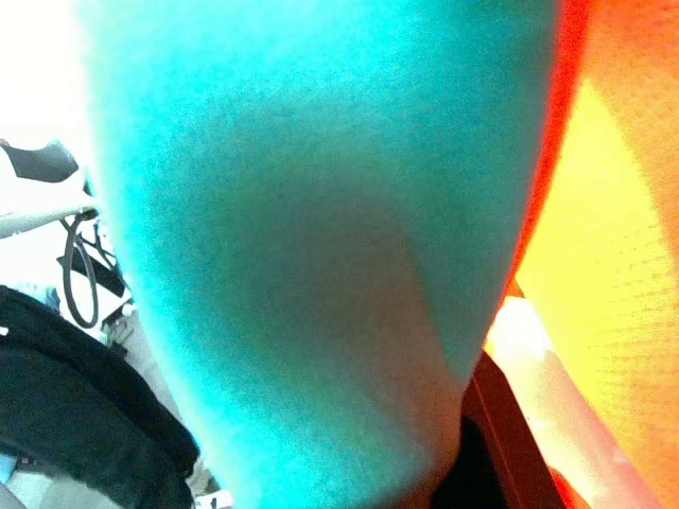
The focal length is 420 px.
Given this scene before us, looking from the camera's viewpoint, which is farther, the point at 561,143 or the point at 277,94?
the point at 561,143

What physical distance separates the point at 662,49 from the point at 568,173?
0.072 ft

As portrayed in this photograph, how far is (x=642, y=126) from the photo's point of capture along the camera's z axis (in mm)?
66

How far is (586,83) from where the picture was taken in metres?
0.07

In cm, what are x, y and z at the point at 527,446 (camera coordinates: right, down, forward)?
(3.0, 3.0, 6.4)

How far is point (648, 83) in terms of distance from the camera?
6.4 centimetres

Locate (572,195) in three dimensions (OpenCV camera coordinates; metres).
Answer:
(0.046, -0.011, 0.079)

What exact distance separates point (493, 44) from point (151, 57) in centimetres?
4.2

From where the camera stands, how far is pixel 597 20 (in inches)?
2.39

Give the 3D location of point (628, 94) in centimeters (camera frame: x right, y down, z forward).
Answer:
(4.7, -2.5, 6.6)

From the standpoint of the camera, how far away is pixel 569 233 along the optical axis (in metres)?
0.09

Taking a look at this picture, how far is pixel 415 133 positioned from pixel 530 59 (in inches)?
0.78

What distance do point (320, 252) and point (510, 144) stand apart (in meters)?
0.03

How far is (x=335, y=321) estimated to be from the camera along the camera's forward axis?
55mm

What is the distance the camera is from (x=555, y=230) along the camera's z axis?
0.298 ft

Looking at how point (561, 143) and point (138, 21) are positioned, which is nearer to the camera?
point (138, 21)

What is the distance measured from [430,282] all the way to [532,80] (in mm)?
32

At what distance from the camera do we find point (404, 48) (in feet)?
0.17

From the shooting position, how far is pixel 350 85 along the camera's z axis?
2.02 inches

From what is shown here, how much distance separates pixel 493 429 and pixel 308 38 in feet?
0.20
